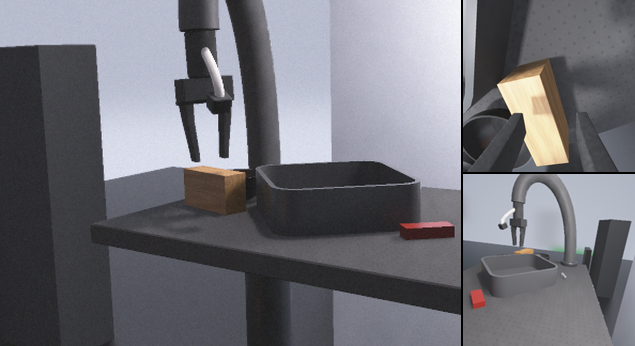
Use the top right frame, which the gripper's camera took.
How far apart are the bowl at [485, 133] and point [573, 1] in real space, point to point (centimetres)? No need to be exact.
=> 22 centimetres.
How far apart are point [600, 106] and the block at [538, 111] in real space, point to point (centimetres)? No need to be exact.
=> 10 centimetres.
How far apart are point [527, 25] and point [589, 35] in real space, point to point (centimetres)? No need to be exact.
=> 7 centimetres.
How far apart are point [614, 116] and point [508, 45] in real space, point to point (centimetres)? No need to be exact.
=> 18 centimetres.
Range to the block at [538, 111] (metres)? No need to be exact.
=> 0.13 metres.
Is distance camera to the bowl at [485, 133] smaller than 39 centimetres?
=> Yep.
